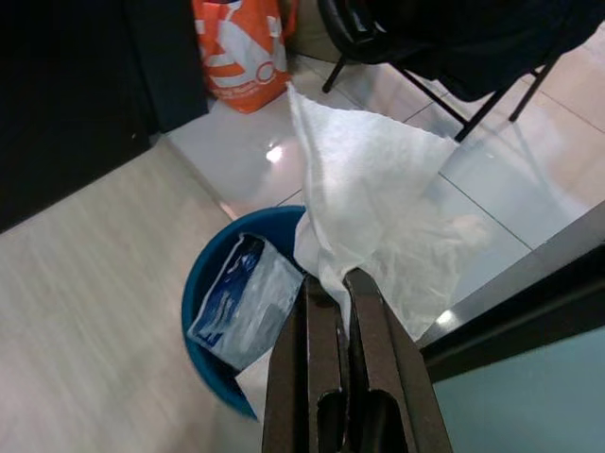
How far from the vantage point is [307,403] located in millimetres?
64

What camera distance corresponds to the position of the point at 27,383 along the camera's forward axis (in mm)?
709

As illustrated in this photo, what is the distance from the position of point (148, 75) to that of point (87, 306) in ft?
1.673

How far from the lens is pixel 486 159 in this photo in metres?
1.061

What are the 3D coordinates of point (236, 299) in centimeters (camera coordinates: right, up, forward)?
(-8.9, -10.3, 53.5)

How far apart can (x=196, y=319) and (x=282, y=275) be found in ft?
0.539

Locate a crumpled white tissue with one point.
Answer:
(379, 197)

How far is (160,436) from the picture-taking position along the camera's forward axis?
68.6 centimetres

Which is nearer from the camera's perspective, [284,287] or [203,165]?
[284,287]

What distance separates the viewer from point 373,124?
0.342ft

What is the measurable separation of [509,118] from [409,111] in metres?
0.304

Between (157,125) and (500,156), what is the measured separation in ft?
3.039

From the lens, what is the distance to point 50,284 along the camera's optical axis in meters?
0.797

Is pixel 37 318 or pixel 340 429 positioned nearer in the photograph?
pixel 340 429

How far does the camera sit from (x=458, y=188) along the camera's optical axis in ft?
3.289

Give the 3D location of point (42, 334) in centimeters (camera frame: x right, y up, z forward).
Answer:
(-50.0, -21.1, 74.9)

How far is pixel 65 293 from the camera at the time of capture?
2.591 ft
